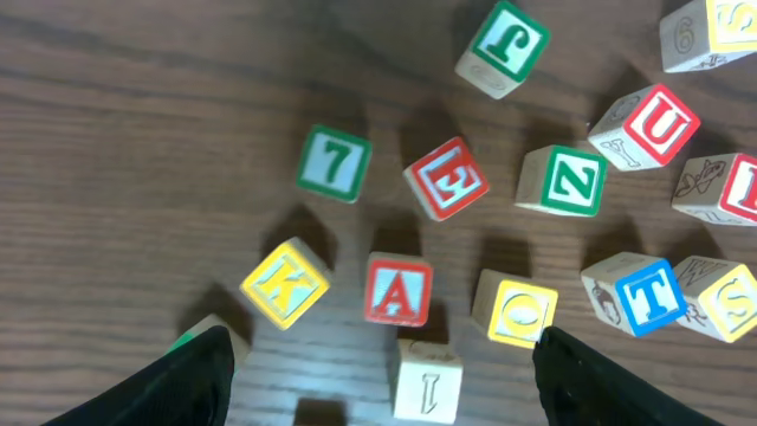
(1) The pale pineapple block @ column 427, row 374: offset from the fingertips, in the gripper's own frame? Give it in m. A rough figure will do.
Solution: Right 0.02 metres, then down 0.08 metres, then forward 0.06 metres
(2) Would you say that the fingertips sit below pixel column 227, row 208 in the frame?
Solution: Yes
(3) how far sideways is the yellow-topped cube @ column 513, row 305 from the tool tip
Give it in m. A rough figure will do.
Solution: Right 0.06 metres
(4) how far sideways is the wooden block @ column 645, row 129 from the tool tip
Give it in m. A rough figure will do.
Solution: Right 0.13 metres
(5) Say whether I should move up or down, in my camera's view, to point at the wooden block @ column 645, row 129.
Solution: Up
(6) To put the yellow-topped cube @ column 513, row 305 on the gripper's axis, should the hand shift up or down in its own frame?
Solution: Down
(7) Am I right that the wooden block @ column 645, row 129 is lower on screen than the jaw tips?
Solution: No
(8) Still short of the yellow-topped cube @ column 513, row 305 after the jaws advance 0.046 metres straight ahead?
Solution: Yes
